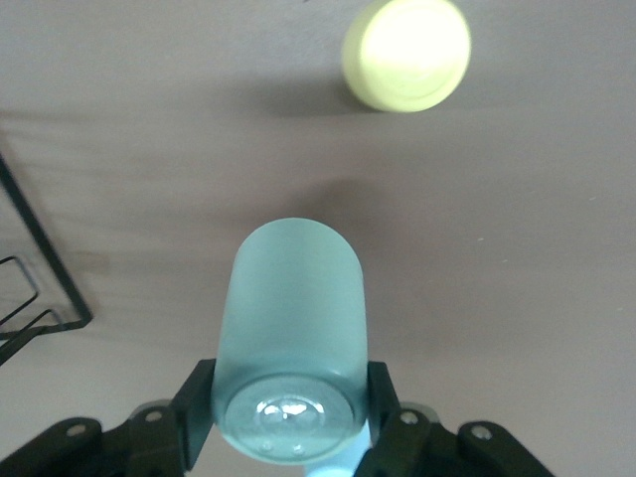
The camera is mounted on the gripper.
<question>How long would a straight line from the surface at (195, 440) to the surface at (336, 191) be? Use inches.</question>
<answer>8.9 inches</answer>
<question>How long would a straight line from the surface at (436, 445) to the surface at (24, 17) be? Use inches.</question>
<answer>14.4 inches</answer>
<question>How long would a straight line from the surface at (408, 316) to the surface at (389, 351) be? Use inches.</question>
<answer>1.8 inches</answer>
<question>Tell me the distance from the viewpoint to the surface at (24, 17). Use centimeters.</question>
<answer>27.2 centimeters</answer>
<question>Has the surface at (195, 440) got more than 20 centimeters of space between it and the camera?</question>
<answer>nope</answer>
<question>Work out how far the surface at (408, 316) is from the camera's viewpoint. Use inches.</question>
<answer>14.5 inches</answer>
